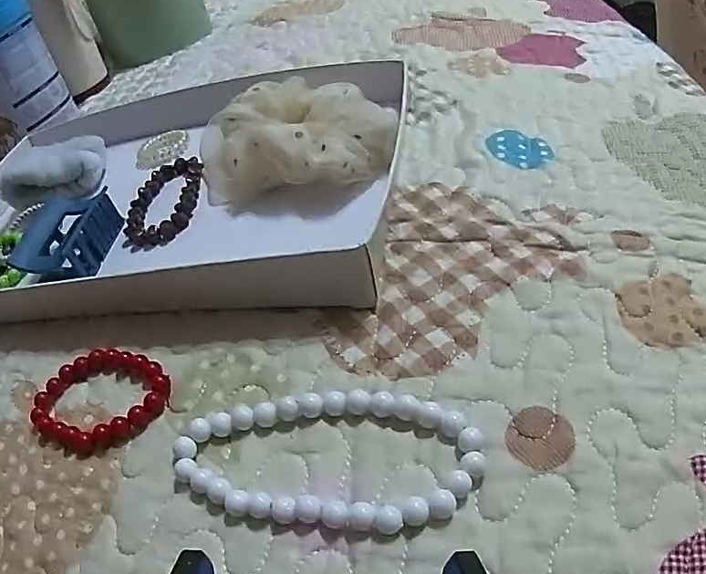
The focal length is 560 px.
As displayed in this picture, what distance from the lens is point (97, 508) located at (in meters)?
0.199

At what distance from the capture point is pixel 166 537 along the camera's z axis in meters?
0.185

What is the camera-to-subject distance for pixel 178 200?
0.343 m

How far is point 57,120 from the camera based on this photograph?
0.488 m

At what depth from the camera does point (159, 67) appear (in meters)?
0.578

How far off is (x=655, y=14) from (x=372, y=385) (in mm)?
2583

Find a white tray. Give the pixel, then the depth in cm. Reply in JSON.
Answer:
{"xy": [141, 306], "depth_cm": 26.9}

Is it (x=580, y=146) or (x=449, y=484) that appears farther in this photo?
(x=580, y=146)

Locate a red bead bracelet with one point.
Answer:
(100, 397)

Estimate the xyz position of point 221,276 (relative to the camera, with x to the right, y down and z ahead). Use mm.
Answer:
(-58, -5, 244)

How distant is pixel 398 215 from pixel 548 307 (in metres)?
0.095

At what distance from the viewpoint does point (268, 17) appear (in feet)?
2.040

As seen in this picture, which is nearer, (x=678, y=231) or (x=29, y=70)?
(x=678, y=231)

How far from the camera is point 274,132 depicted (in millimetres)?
301

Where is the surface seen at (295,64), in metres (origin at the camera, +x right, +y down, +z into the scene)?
(-0.048, -0.206, 0.486)

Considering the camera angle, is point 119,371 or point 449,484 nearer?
point 449,484

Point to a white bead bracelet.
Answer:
[328, 458]

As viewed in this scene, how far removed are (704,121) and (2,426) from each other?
1.564 feet

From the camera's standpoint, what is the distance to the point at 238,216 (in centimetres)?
31.5

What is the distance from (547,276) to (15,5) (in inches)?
19.79
